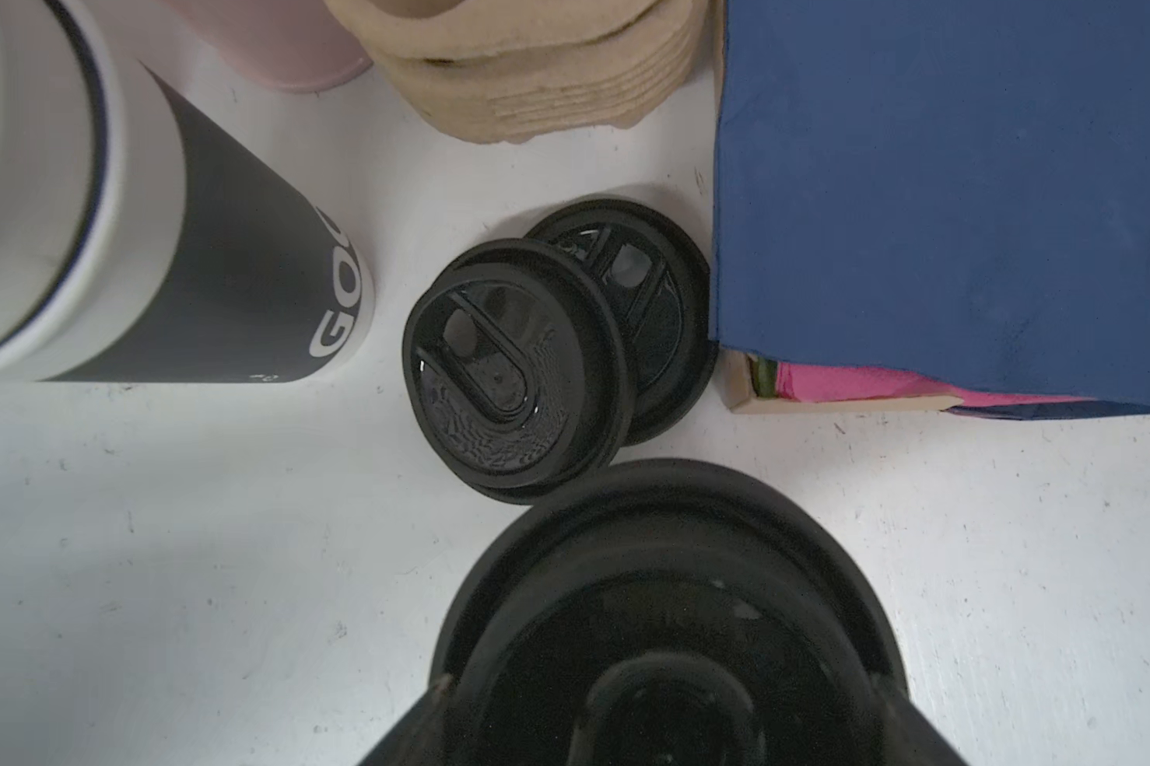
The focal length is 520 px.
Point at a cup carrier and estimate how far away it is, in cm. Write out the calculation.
Location: (529, 47)
Opposite edges: (354, 34), (701, 34)
Apparent size = 701 - 354 = 347 px
Real size ≈ 9.6 cm
Distance = focal length × real size / apparent size = 520 × 9.6 / 347 = 14.4 cm
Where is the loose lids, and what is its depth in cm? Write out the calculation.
Location: (512, 362)
Opposite edges: (416, 418), (614, 318)
Apparent size = √((614 - 416)² + (418 - 318)²) = 222 px
Real size ≈ 8.1 cm
Distance = focal length × real size / apparent size = 520 × 8.1 / 222 = 19.0 cm
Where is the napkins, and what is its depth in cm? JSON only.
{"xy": [1022, 168], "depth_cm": 14.6}
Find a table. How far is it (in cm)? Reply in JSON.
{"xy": [92, 613], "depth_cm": 21.6}
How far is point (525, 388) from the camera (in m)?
0.179
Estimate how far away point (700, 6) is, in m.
0.150
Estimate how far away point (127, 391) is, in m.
0.219
